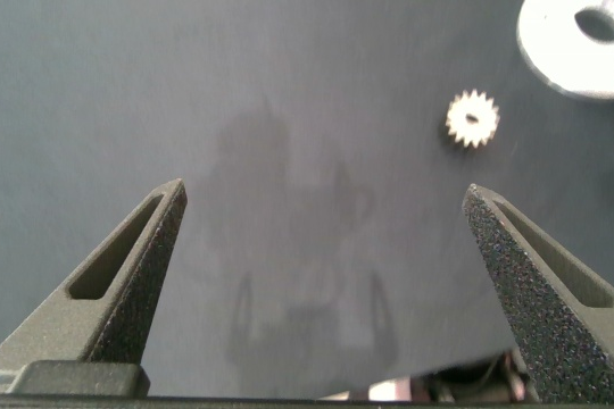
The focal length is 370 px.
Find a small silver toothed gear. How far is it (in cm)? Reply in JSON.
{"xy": [472, 117], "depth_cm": 30.8}
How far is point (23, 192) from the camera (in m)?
0.319
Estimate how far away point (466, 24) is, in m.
0.355
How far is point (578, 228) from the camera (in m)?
0.310
